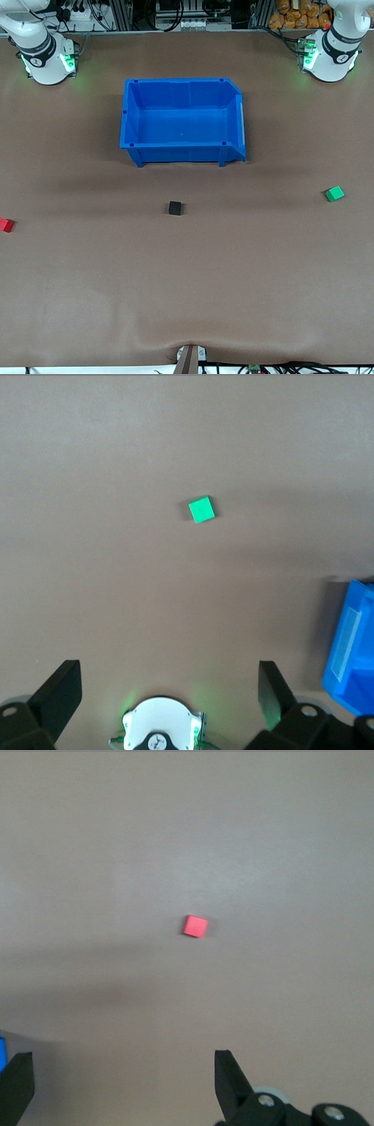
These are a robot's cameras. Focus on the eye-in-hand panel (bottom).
Relative to the jaws, the side-to-side position of the red cube at column 195, row 926 is 10.9cm to the right.
In this camera frame, the fingers aim at the red cube at column 195, row 926 once they move up.
Ignoring sideways offset, the red cube at column 195, row 926 is ahead of the fingertips along the gripper's pointing direction by 41.4cm.
